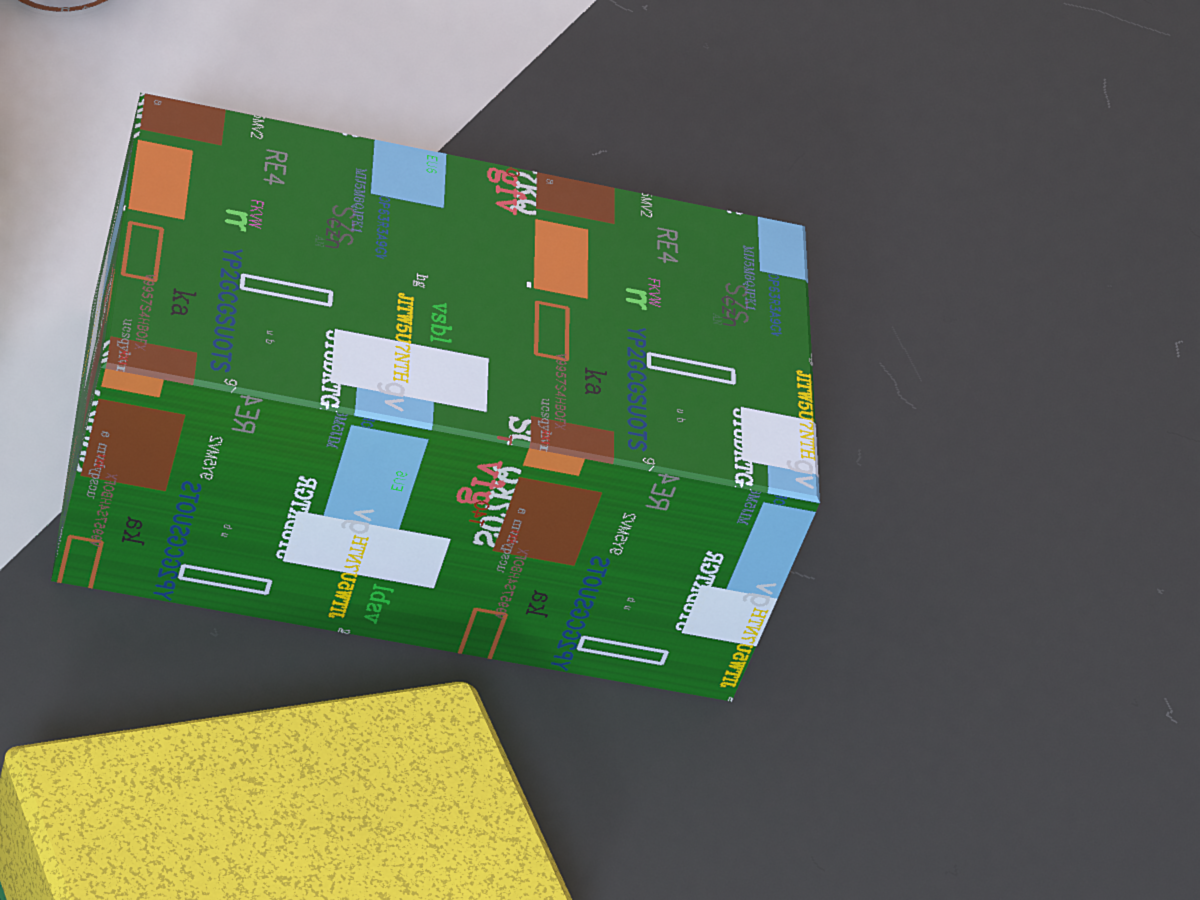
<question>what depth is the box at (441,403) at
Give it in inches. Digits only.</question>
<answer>26.2</answer>
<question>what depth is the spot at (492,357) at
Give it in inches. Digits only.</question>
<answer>26.6</answer>
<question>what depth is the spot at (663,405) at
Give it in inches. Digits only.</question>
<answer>26.7</answer>
